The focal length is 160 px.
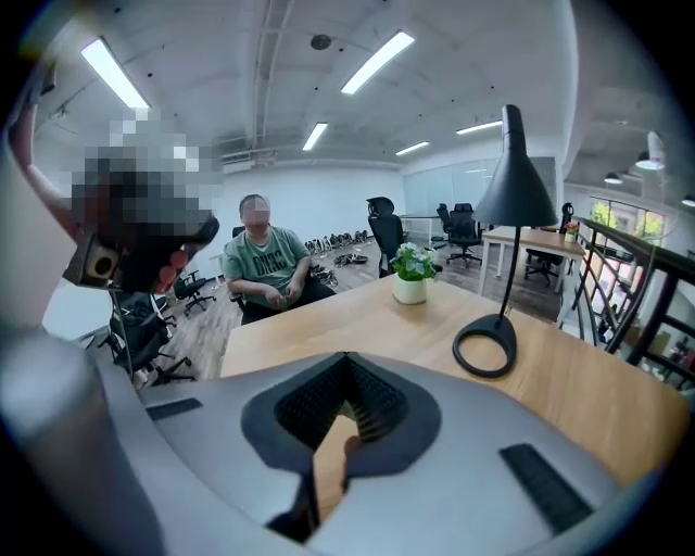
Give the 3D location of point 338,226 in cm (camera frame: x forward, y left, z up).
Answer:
(524.8, 33.6, 156.0)

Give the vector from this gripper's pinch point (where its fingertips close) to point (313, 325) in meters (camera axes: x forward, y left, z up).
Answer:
(0.370, 0.100, -0.104)

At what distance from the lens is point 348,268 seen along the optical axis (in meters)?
3.288

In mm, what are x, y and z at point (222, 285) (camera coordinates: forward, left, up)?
(3330, 3031, -277)

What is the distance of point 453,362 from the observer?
27.9 centimetres

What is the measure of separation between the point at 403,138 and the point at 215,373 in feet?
23.104

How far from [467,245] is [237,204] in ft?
18.144

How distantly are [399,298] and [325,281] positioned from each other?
2303 millimetres

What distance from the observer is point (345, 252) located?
4561 mm

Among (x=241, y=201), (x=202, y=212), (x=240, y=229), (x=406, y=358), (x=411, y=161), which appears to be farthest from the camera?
(x=411, y=161)

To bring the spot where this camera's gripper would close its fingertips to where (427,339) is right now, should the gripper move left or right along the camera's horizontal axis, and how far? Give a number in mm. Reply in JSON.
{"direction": "right", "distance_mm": 197}

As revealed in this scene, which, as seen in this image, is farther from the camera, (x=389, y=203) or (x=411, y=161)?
(x=411, y=161)

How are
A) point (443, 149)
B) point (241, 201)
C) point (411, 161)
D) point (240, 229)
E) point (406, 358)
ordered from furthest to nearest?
point (411, 161), point (443, 149), point (240, 229), point (241, 201), point (406, 358)

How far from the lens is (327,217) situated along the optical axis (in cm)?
504.4

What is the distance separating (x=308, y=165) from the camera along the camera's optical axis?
4.478m

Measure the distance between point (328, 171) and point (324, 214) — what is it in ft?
4.841

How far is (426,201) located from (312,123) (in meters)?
4.204

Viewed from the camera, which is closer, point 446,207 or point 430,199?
point 446,207

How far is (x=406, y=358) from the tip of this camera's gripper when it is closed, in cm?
28.1

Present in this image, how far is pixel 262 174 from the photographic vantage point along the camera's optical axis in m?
3.957

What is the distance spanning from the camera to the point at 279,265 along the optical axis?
104.8 cm

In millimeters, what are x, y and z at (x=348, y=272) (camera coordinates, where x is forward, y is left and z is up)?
(3142, 8, 30)

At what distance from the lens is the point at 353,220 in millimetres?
5424

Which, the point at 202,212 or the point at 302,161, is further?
the point at 302,161

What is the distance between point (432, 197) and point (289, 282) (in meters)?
5.519

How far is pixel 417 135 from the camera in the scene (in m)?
3.965

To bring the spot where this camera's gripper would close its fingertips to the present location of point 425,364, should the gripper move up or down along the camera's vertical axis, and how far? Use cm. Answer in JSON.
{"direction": "down", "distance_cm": 13.5}
